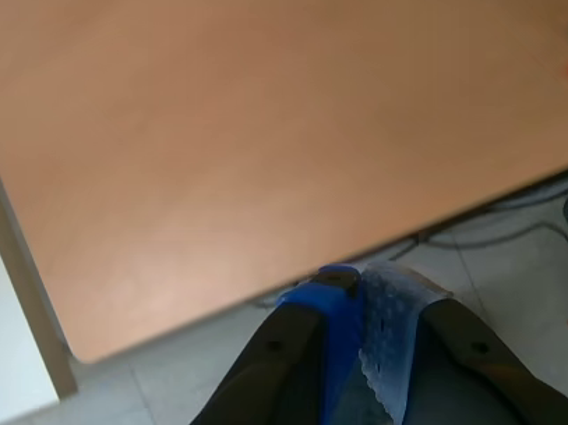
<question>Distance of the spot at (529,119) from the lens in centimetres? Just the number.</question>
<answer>34.3</answer>
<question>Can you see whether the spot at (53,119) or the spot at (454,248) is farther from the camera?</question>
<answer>spot at (454,248)</answer>
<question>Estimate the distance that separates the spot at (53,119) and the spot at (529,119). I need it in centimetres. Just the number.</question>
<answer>39.1</answer>
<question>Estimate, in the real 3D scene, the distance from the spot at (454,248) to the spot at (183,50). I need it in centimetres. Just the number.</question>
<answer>74.5</answer>
